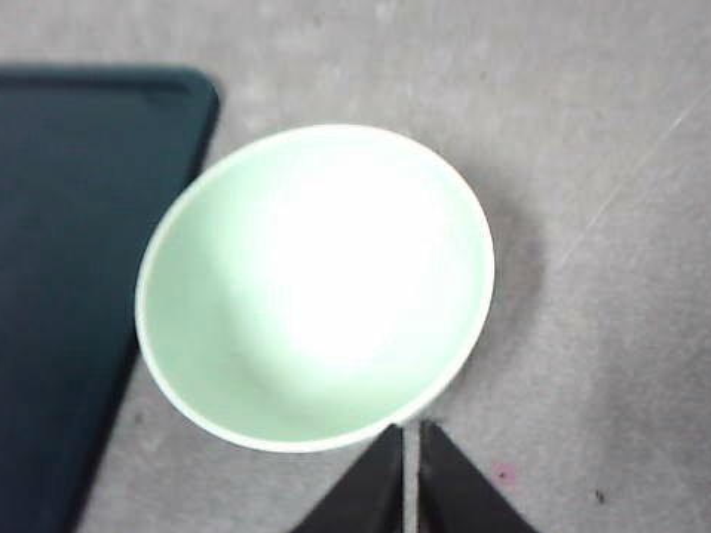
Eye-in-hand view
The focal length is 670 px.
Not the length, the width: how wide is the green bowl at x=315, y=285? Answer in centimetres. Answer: 13.5 centimetres
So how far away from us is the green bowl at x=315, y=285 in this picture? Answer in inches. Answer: 12.4 inches
